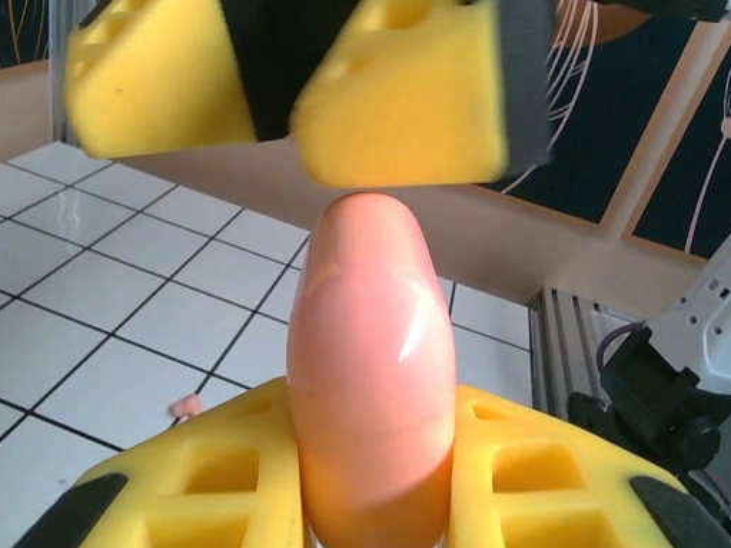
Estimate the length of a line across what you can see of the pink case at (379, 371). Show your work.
Actual size ~ 2.1 cm
Edge pixels: (286, 371), (455, 371)
Size in pixels = 455 - 286 = 169 px
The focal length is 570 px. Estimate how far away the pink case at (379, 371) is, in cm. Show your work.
Depth = focal length * actual size / size in pixels = 570 * 2.1 / 169 = 7.1 cm
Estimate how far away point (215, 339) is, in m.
0.542
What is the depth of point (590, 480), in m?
0.064
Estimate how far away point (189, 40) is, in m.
0.153
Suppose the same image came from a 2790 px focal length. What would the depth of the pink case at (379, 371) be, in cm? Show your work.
Depth = focal length * actual size / size in pixels = 2790 * 2.1 / 169 = 34.7 cm
